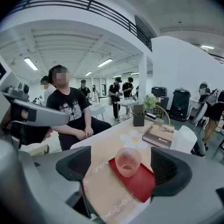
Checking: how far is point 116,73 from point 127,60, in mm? 2248 mm
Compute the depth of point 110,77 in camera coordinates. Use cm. 506.1 cm
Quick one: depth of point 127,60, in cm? 271.2 cm
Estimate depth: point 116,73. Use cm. 485.8 cm
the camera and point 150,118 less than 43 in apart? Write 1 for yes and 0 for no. 1
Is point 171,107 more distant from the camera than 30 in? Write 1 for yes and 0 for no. 1
